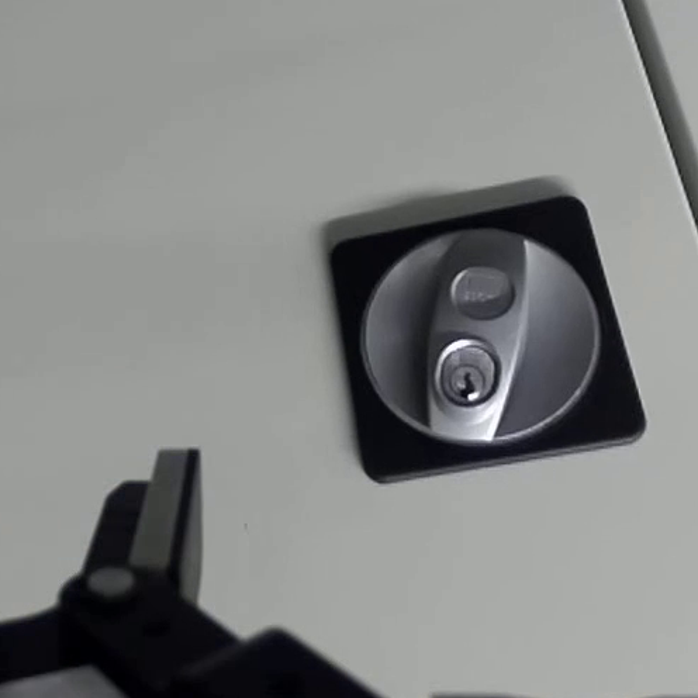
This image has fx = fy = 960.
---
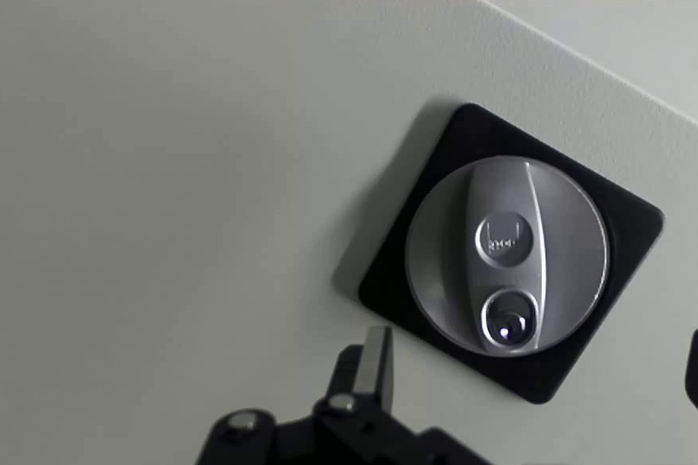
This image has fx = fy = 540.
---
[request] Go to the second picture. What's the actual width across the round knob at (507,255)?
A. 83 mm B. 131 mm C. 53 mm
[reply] A.
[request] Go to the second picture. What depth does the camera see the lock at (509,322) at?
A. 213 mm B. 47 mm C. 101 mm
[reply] A.
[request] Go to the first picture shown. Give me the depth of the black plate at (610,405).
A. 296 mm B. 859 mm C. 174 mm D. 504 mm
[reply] A.
